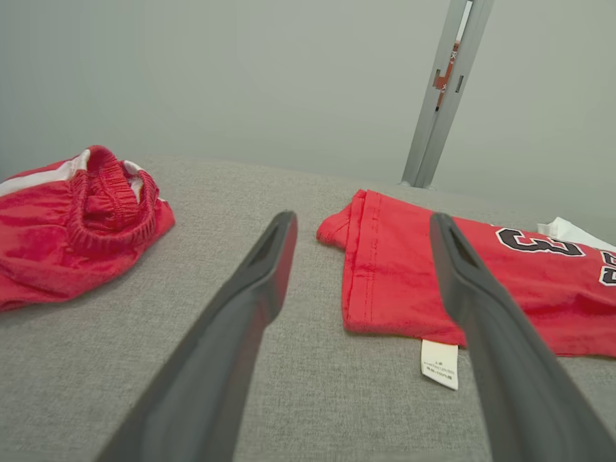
Is the breadth of the white care label located at (439, 355) smaller than 0.04 m? yes
